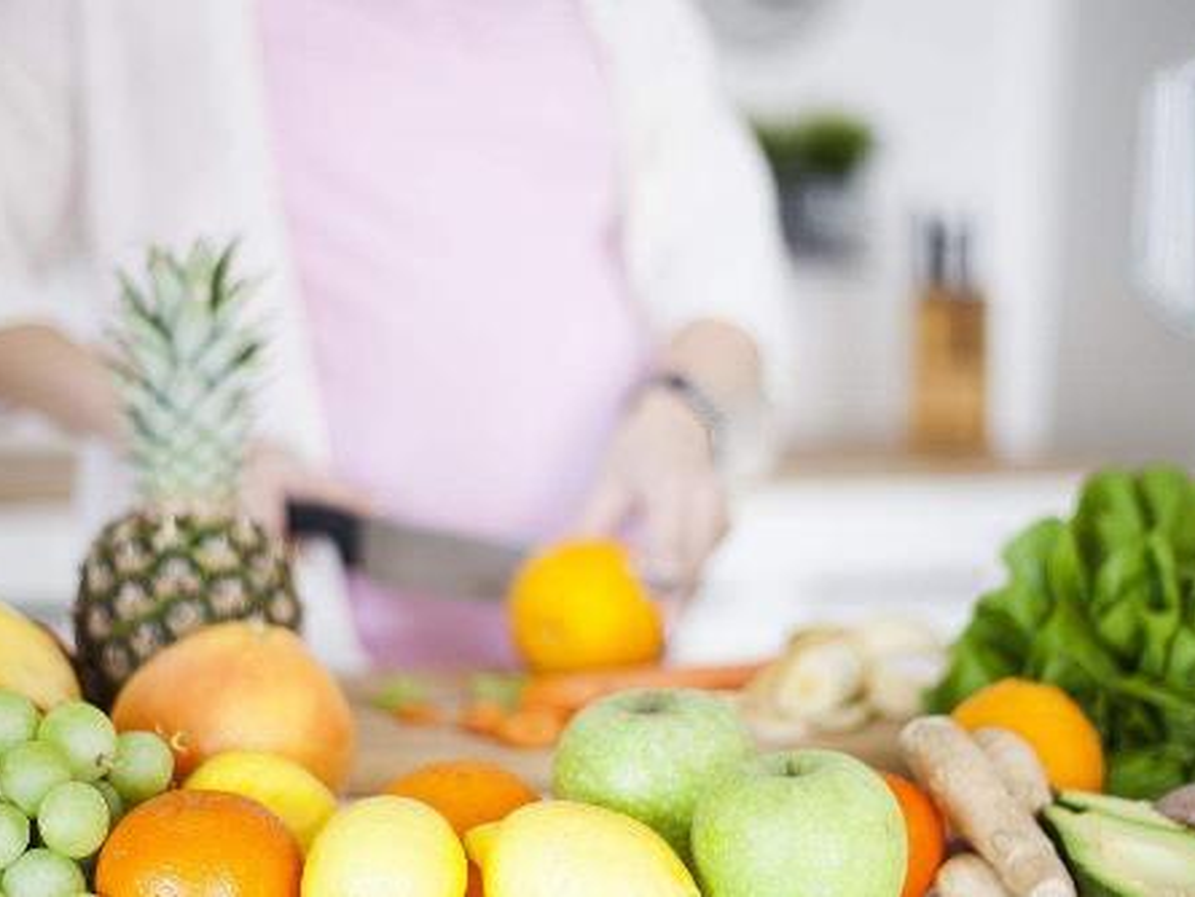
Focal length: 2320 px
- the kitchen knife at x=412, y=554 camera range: 1.37 meters.
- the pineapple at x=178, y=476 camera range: 1.10 meters.
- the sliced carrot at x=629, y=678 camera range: 1.21 meters.
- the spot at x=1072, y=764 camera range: 1.01 meters.
